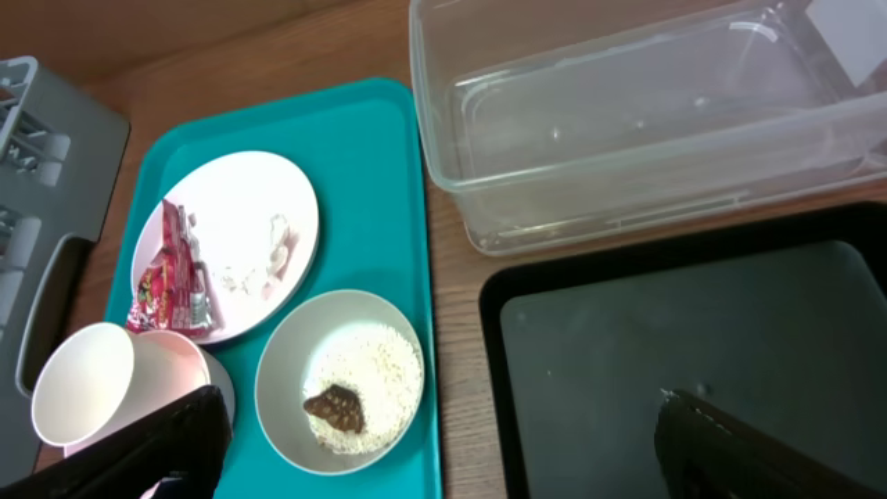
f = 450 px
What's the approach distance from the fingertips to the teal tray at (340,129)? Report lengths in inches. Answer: 15.2 in.
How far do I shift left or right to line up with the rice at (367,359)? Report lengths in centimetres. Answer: 5.3 cm left.
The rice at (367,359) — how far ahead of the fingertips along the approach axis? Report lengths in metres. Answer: 0.192 m.
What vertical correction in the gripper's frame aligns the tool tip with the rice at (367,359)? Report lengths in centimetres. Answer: 13.9 cm down.
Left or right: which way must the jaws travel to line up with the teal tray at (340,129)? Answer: Left.
